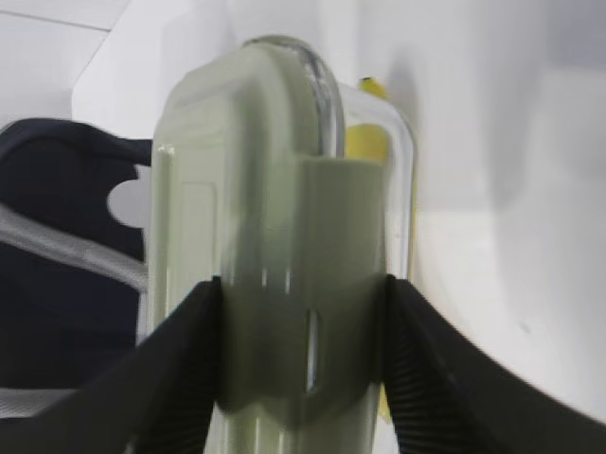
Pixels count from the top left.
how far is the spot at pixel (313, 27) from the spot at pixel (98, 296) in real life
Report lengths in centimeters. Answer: About 24.2 cm
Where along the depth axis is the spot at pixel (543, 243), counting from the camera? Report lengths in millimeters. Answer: About 218 mm
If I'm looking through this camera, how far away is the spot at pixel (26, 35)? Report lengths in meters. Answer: About 0.729 m
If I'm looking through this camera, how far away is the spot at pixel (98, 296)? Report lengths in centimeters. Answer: About 30.8 cm
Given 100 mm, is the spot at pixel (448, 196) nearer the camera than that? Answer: No
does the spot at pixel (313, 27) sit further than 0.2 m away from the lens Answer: Yes
